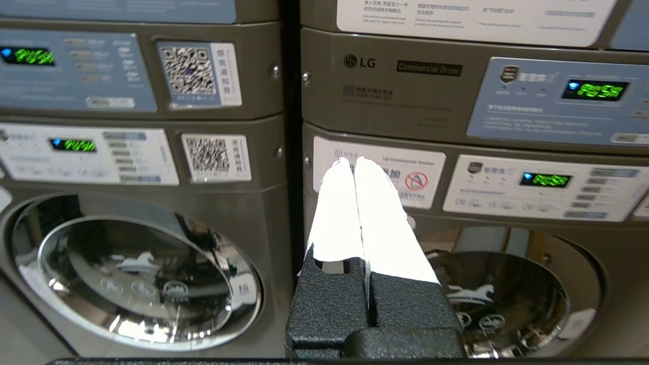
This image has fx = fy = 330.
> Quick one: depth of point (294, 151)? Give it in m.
0.583 m
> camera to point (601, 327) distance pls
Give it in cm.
77.5 cm
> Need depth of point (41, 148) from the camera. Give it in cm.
52.2 cm
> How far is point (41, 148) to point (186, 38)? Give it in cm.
32.1 cm
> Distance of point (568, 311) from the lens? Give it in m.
0.728 m
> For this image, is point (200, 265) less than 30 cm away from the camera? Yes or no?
No
